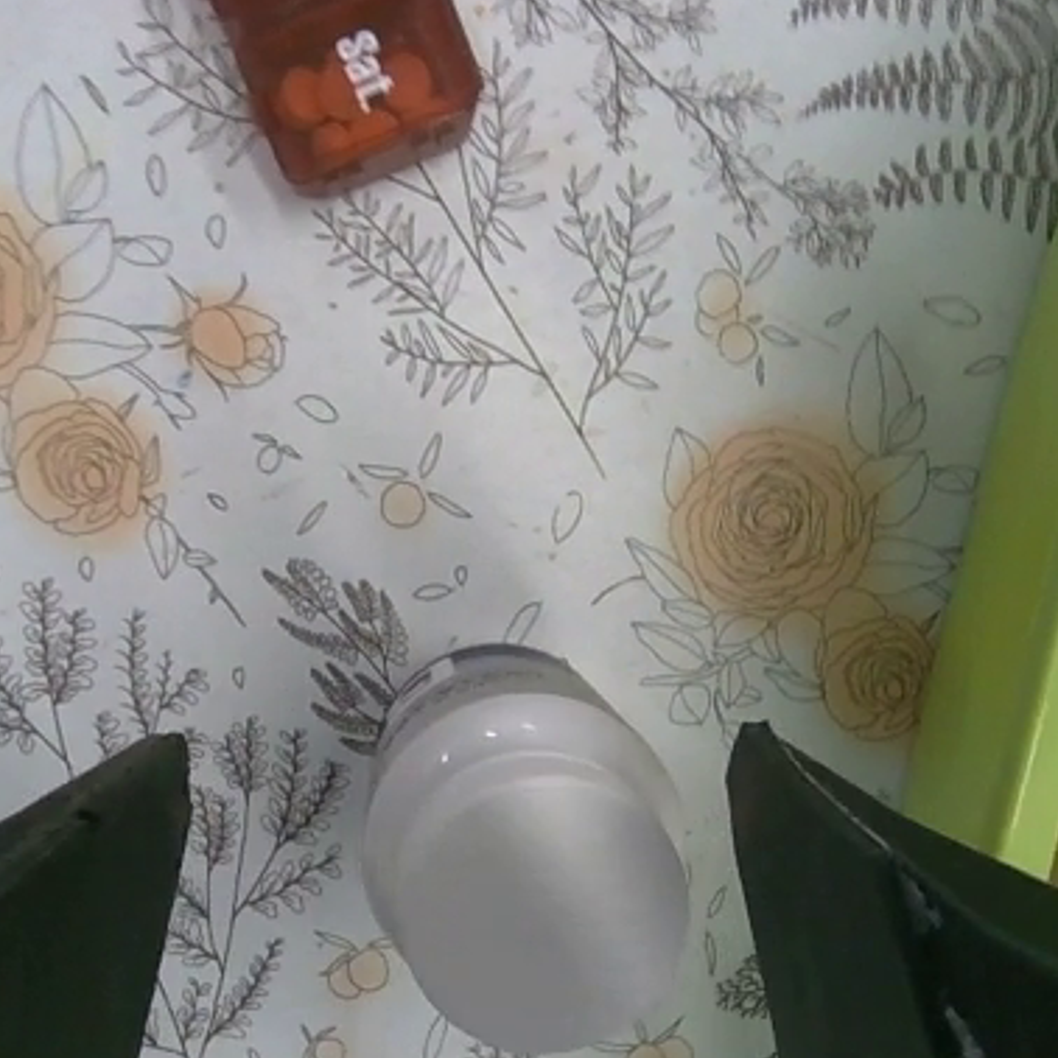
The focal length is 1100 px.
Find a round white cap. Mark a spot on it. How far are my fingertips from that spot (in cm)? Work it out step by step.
Where the fingertips would meet: at (461, 758), depth ≈ 14.9 cm
Round white cap: at (535, 899), depth ≈ 14.5 cm
Ahead = object depth - fingertip depth = 14.5 - 14.9 = -0.4 cm
Right of the fingertips ≈ 1.0 cm
Down from the fingertips ≈ 1.8 cm
Total distance = sqrt(ahead^2 + right^2 + down^2) = sqrt((-0.4)^2 + 1.0^2 + 1.8^2) = 2.1 cm
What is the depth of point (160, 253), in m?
0.215
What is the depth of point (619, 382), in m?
0.223
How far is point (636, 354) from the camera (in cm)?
22.3
